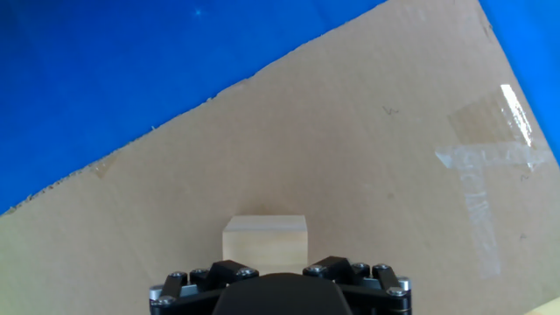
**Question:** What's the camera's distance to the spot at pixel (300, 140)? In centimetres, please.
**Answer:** From the viewpoint of this photo, the spot at pixel (300, 140) is 33.4 centimetres away.

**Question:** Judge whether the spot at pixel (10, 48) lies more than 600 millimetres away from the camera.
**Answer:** no

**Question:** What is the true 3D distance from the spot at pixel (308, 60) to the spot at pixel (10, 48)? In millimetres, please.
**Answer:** The segment joining the spot at pixel (308, 60) and the spot at pixel (10, 48) has a length of 253 millimetres.

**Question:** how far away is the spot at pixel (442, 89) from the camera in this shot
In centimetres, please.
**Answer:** The depth of the spot at pixel (442, 89) is 33.1 centimetres.

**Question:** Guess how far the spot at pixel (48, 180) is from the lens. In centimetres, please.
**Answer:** The depth of the spot at pixel (48, 180) is 34.1 centimetres.

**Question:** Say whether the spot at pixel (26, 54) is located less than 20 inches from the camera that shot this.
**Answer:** yes

